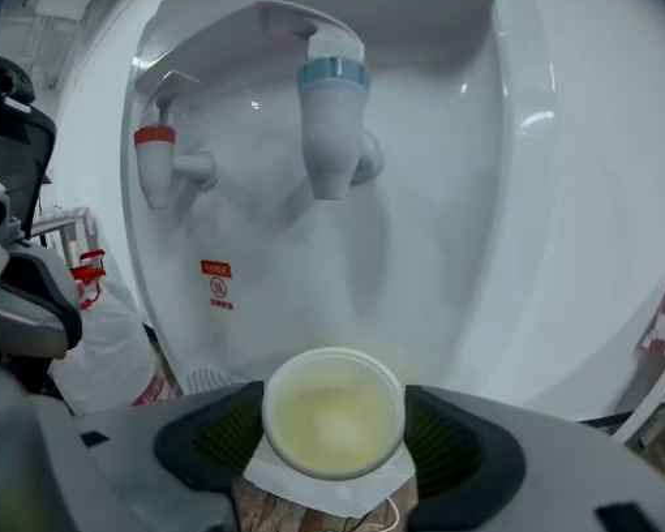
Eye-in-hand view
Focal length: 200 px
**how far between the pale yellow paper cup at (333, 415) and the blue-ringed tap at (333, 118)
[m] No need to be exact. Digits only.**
0.12

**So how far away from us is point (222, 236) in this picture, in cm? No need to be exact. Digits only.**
13

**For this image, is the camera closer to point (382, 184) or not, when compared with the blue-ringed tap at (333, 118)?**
No

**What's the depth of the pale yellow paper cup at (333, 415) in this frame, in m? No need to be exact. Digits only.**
0.08

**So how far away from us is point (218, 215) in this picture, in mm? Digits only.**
129

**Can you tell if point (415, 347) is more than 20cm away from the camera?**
No

